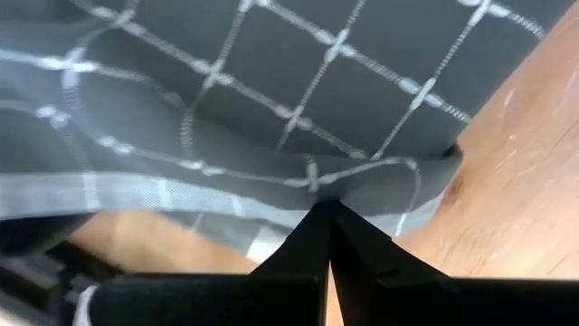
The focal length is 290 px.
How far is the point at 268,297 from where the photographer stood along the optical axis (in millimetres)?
35

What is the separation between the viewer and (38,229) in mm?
146

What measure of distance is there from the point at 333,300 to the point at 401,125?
11.6cm

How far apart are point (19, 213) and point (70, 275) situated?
81mm

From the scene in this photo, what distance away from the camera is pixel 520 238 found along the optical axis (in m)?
0.146

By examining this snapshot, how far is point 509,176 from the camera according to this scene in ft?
0.452

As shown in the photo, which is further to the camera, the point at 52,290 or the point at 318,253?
the point at 52,290

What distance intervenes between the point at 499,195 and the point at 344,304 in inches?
4.27

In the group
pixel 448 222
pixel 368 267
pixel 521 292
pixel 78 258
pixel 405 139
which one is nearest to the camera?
pixel 521 292

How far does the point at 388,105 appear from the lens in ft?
0.364

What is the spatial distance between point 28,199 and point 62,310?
9.7 centimetres

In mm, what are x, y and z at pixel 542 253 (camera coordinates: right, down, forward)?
(126, 44, 146)

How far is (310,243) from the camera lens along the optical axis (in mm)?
72

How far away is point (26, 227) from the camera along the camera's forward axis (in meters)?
0.142

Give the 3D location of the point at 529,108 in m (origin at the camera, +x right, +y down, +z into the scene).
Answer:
(0.105, -0.026, 0.128)

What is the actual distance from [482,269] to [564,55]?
10.6 centimetres

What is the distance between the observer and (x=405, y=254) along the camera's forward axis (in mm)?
66

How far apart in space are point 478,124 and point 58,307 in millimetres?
261

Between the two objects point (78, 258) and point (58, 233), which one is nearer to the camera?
point (58, 233)

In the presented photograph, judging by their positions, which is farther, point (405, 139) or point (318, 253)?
point (405, 139)

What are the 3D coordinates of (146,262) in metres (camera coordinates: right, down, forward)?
(-0.099, 0.065, 0.197)

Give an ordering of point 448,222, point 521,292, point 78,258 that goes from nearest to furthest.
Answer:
point 521,292, point 448,222, point 78,258

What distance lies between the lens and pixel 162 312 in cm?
3.6
